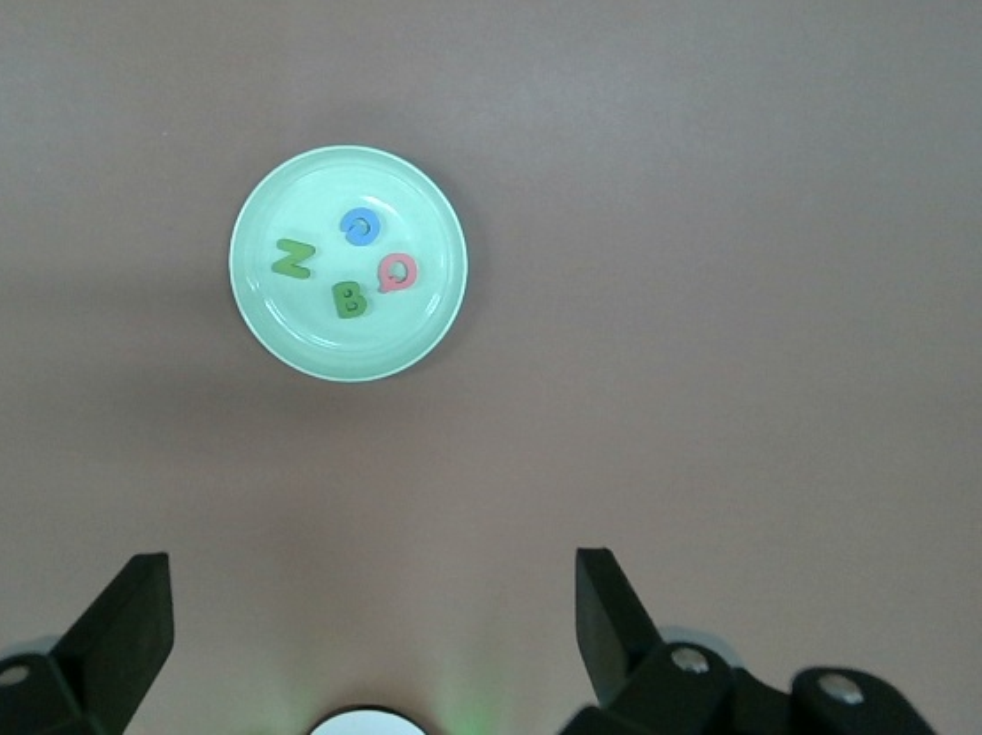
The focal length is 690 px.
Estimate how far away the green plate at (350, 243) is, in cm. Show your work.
Actual size ≈ 19.8 cm
Edges: (282, 165), (414, 362)
Apparent size = √((414 − 282)² + (362 − 165)²) = 237 px
Distance = focal length × actual size / apparent size = 690 × 19.8 / 237 = 57.6 cm
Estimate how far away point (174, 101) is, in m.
0.57
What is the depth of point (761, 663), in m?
0.66
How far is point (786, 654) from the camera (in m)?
0.66
